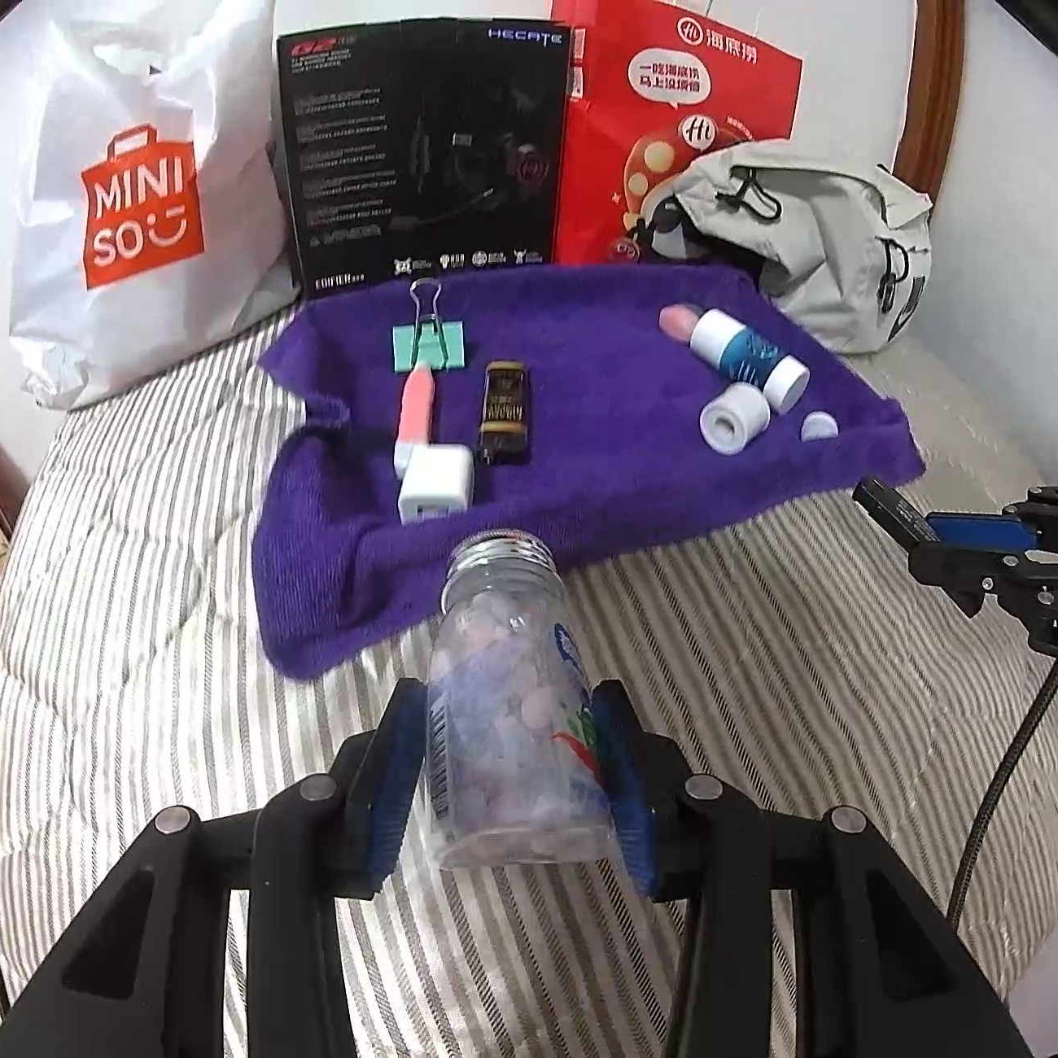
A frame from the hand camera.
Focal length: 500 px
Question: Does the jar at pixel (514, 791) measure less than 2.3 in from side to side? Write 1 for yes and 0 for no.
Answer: 1

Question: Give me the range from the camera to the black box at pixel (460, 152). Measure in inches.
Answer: around 10.9 in

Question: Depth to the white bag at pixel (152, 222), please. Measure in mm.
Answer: around 190 mm

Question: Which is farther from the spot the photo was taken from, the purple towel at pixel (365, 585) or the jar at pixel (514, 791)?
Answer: the purple towel

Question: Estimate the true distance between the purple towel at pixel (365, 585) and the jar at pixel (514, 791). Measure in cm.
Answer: around 9.9 cm

